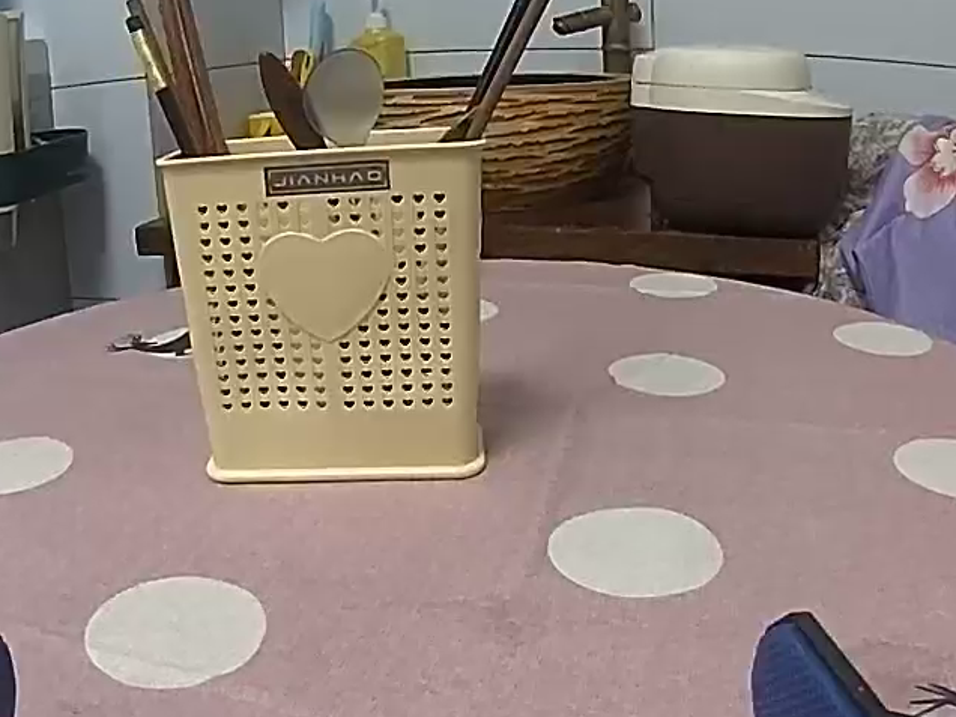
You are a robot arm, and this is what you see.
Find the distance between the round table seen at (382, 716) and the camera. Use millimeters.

280mm.

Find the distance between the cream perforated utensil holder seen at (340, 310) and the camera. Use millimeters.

409mm.

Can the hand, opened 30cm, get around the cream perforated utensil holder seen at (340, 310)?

Yes.

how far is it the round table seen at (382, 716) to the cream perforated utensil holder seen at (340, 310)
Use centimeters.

18.8cm.

